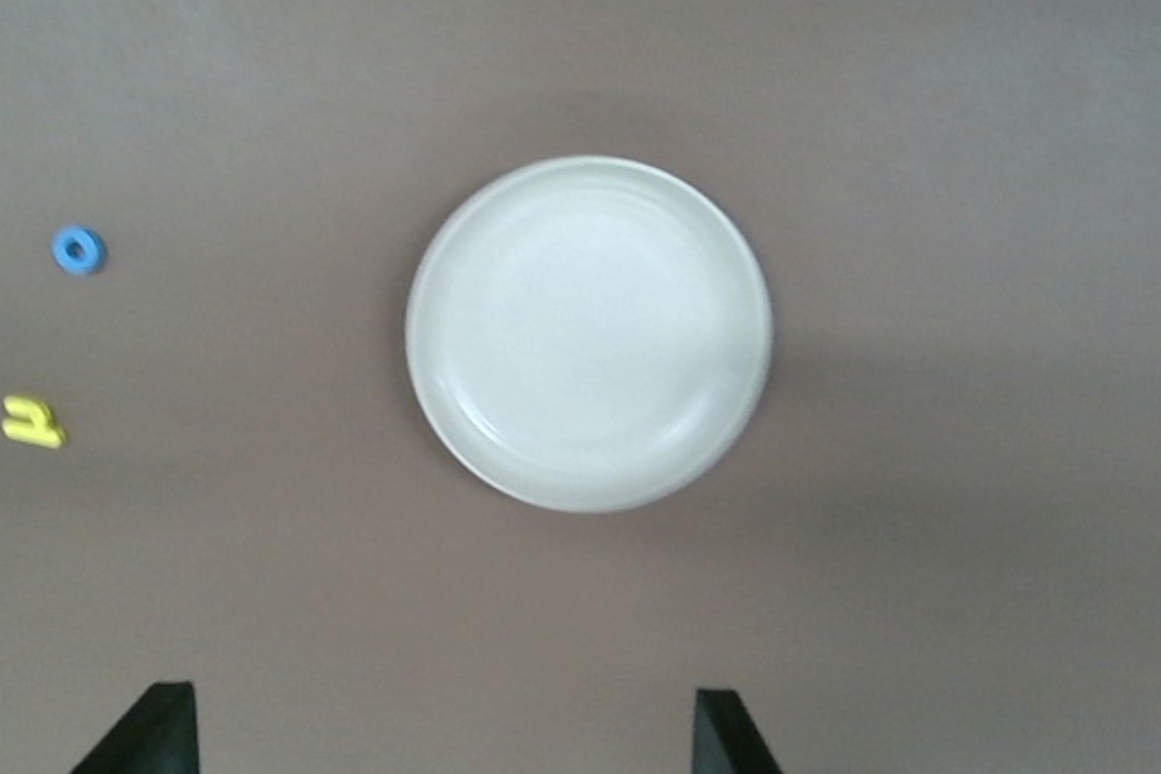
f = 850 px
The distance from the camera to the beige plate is 0.486 metres.
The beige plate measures 0.203 metres across.
